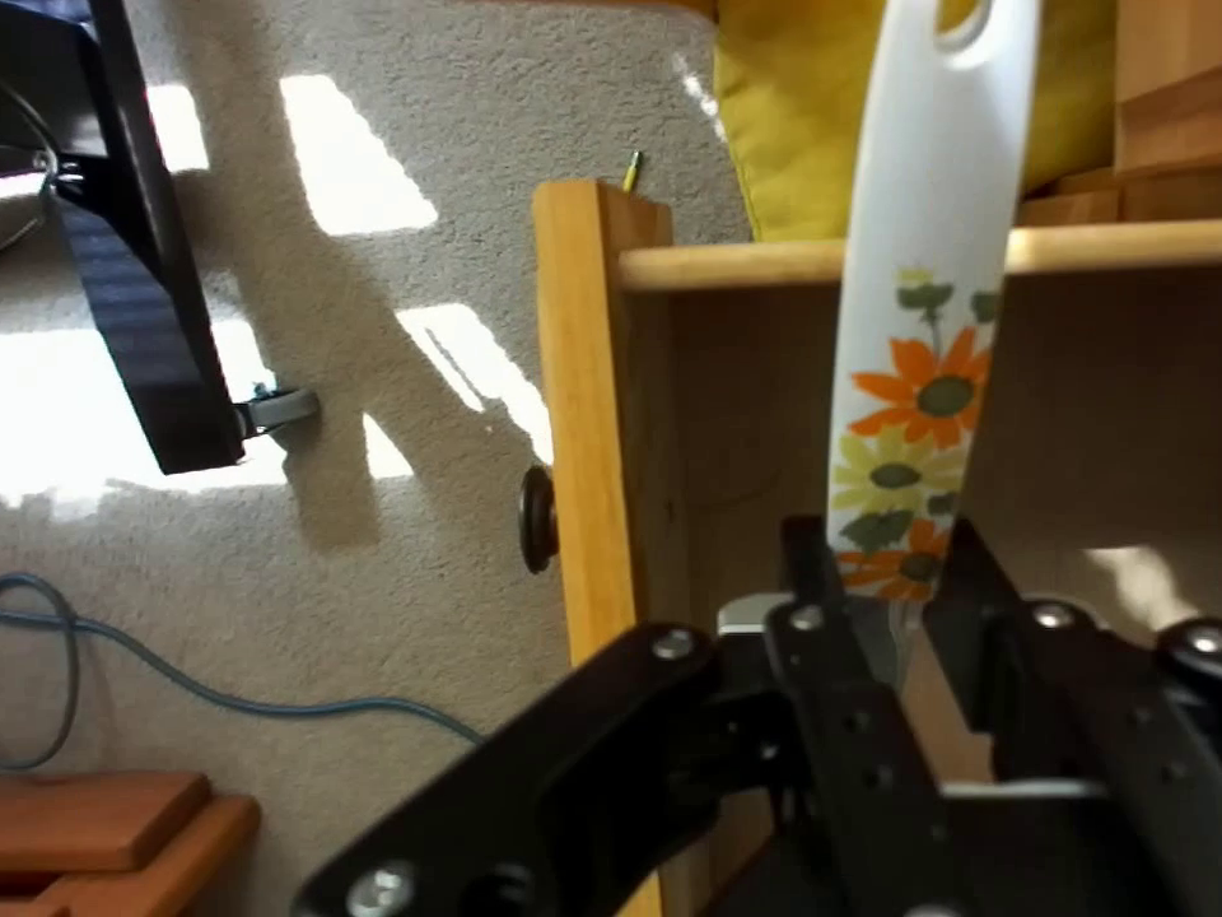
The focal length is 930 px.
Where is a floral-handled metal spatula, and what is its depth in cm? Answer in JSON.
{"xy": [948, 91], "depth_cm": 11.1}
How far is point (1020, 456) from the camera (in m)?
0.303
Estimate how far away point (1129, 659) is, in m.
0.119
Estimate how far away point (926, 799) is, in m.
0.086
